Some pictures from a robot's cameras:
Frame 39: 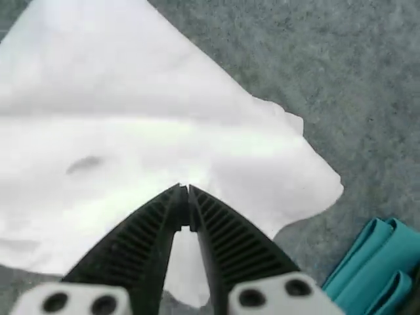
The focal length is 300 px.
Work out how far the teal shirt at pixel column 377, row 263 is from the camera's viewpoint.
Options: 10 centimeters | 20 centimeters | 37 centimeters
20 centimeters
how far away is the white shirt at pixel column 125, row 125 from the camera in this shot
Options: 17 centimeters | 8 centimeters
17 centimeters
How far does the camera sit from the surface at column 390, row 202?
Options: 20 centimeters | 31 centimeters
20 centimeters
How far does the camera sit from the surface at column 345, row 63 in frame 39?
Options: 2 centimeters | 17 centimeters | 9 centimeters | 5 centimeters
17 centimeters
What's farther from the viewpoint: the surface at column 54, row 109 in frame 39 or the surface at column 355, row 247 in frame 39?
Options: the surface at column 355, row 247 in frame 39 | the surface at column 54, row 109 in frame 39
the surface at column 355, row 247 in frame 39
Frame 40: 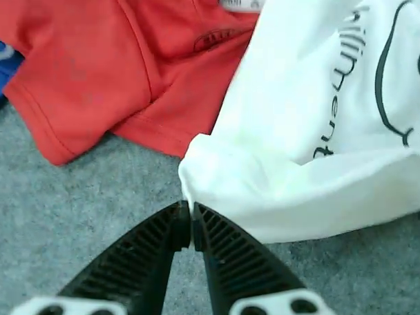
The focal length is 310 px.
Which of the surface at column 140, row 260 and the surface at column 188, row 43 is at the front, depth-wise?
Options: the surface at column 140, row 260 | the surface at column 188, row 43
the surface at column 140, row 260
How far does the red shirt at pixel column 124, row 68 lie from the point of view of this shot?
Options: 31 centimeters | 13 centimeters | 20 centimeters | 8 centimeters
20 centimeters
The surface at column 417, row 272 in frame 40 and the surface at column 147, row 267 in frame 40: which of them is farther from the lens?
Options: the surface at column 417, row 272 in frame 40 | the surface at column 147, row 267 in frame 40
the surface at column 417, row 272 in frame 40
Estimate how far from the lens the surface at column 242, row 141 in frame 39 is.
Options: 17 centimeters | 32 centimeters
17 centimeters
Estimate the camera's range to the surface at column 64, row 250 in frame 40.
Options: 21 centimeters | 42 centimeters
21 centimeters
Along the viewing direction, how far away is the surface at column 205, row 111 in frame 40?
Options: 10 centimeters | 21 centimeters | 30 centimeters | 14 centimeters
21 centimeters
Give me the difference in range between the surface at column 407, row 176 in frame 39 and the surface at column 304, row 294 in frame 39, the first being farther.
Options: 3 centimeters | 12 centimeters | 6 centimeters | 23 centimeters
12 centimeters
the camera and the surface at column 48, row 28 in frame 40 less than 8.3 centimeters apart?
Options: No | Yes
No
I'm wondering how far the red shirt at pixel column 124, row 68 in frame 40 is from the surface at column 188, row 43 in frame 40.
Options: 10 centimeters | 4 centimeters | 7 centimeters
4 centimeters
